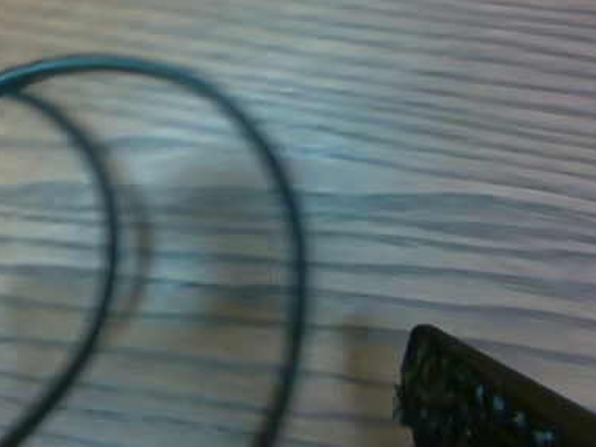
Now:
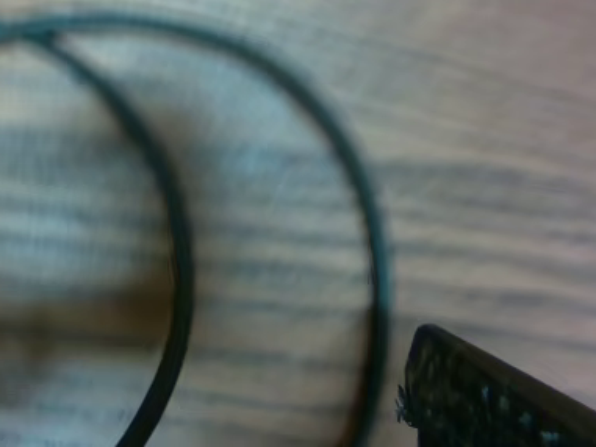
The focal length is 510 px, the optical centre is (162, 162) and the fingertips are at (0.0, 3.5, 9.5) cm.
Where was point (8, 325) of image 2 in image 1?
[58, 340]
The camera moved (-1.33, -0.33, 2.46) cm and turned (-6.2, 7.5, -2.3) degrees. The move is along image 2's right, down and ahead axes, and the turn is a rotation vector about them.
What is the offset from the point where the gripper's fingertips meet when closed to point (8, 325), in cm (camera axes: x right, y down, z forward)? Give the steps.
In image 1: (58, 340)
Lens distortion: small
Corrected for the turn = (58, 340) rotated by (6.2, -7.5, 2.3) degrees = (-16, 280)
Disparity in y = 280 - 325 = -45 px
Pixels from centre = 280 - 162 = 118 px
Depth = (focal length · move down - pixels from centre · move ahead) / disparity = (510 · (-0.33) - 118 · 2.46) / (-45) = (-168.3 - 290.28) / (-45) = -458.58 / (-45) = 10.2 cm
Right of the camera = (x - centre x) · depth / focal length = (8 - 162) · 10.2 / 510 = -3.1 cm
Down from the camera = (y - centre y) · depth / focal length = (325 - 162) · 10.2 / 510 = 3.3 cm
From the fingertips = (right, down, depth) - fingertips = (-3.1, 3.3, 10.2) - (0.0, 3.5, 9.5) = (-3.1, -0.2, 0.7) cm
Between the fingers? maybe
